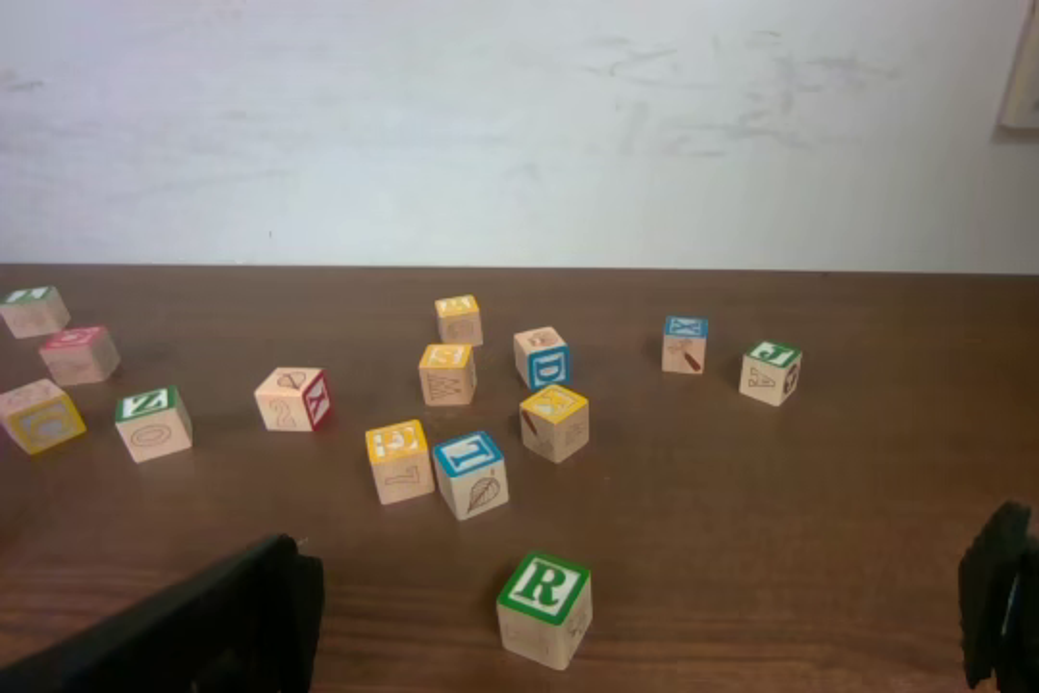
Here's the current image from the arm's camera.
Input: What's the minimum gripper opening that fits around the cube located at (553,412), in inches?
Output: 1.5 inches.
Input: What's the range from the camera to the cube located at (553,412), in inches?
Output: 14.3 inches.
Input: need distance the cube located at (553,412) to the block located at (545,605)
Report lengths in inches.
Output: 5.1 inches.
